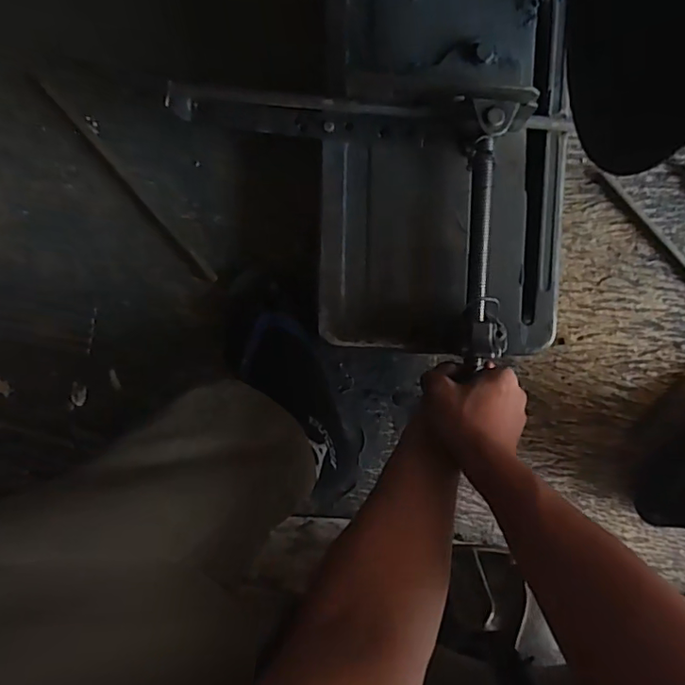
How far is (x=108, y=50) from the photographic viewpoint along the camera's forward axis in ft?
2.052

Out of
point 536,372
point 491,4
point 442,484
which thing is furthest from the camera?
point 536,372

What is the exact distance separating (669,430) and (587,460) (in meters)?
0.098

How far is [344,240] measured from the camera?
1.846 feet

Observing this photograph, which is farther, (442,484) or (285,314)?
(285,314)

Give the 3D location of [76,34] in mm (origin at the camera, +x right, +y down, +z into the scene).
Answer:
(-288, -335, 622)

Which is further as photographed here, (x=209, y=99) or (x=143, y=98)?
(x=143, y=98)

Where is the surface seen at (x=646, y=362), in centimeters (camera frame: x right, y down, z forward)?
(36.1, 2.4, 61.2)

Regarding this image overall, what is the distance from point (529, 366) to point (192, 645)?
45.5cm

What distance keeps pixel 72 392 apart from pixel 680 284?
0.719 metres

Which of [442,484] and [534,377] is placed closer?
[442,484]

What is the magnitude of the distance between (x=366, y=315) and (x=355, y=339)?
28mm

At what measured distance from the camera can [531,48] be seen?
532mm

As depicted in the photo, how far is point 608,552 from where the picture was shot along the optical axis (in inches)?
11.43

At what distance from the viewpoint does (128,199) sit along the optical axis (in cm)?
62.5

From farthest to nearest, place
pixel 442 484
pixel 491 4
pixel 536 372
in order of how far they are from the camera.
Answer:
1. pixel 536 372
2. pixel 491 4
3. pixel 442 484

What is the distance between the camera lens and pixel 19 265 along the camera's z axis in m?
0.635

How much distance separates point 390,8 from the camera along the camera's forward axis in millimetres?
540

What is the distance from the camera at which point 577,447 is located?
24.79 inches

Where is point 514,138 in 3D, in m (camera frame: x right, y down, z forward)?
(0.174, -0.204, 0.538)

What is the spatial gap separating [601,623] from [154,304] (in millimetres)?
543

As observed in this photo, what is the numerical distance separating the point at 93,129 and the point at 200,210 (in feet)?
0.461

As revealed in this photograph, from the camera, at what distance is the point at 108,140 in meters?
0.627
